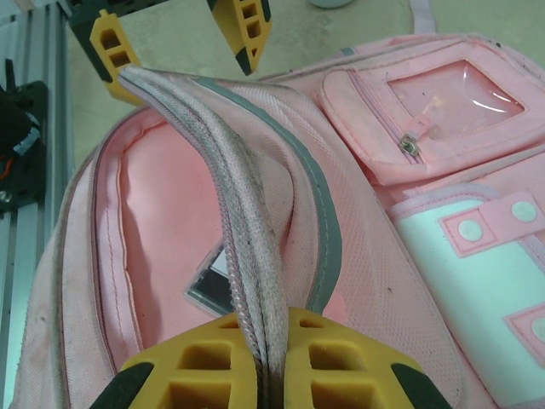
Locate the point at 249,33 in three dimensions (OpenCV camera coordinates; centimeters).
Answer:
(-1.6, -11.1, 21.7)

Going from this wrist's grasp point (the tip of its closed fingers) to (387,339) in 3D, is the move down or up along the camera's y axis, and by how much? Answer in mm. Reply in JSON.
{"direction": "down", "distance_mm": 27}

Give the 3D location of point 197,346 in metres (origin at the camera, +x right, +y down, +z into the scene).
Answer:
(-0.016, 0.030, 0.071)

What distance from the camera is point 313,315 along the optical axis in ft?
0.28

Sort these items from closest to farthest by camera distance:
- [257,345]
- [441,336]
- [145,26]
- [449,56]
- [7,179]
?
[257,345] < [441,336] < [449,56] < [7,179] < [145,26]

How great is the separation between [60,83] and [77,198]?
371 mm

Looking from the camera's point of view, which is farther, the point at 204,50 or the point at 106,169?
the point at 204,50

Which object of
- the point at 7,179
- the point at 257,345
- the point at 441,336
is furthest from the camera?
the point at 7,179

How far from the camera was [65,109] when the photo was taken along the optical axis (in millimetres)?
432

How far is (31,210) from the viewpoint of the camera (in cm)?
35.5

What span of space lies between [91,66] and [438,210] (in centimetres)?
49.7

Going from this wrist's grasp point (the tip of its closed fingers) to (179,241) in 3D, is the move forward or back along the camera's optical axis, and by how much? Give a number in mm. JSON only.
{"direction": "forward", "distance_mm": 96}

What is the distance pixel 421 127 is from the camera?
0.24 metres

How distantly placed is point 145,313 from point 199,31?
43.6 centimetres

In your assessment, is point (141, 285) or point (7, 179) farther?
point (7, 179)

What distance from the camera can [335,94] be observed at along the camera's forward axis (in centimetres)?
24.9

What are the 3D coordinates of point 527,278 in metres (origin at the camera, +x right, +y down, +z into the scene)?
(0.135, 0.040, 0.176)

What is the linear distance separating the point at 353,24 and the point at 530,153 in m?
0.31

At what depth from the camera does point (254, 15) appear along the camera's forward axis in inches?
8.20

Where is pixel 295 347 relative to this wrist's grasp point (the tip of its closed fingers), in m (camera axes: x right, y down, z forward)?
(0.003, -0.006, -0.024)

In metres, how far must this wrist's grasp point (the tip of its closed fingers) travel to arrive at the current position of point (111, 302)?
0.11

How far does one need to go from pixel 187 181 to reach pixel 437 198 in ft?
0.51

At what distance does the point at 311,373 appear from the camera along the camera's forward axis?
0.06m

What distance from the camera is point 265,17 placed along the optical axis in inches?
8.32

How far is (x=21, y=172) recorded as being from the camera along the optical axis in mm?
372

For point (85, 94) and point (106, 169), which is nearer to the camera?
point (106, 169)

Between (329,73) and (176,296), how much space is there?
0.658 ft
